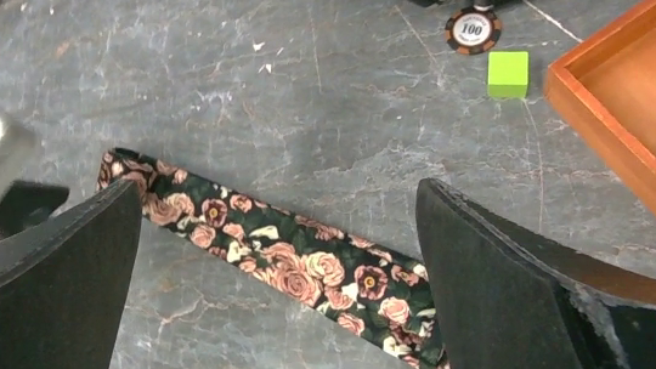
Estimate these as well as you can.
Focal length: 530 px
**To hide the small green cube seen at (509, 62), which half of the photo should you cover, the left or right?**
Right

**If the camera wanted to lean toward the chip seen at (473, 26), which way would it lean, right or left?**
Right

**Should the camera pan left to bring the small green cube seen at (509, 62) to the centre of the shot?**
No

